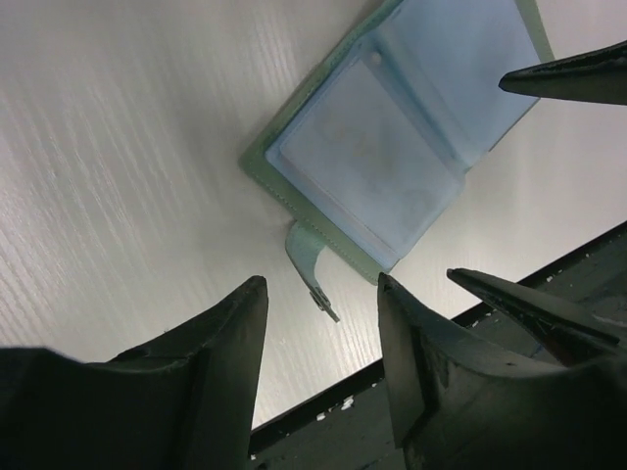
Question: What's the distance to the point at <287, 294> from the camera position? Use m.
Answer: Around 0.193 meters.

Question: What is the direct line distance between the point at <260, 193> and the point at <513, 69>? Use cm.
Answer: Around 14.8 centimeters.

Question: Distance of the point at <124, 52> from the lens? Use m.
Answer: Around 0.133 meters.

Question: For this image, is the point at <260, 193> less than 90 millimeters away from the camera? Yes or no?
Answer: No.

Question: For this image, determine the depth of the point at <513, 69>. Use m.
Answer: Around 0.198 meters.

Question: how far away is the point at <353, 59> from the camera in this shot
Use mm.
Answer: Around 168 millimeters.

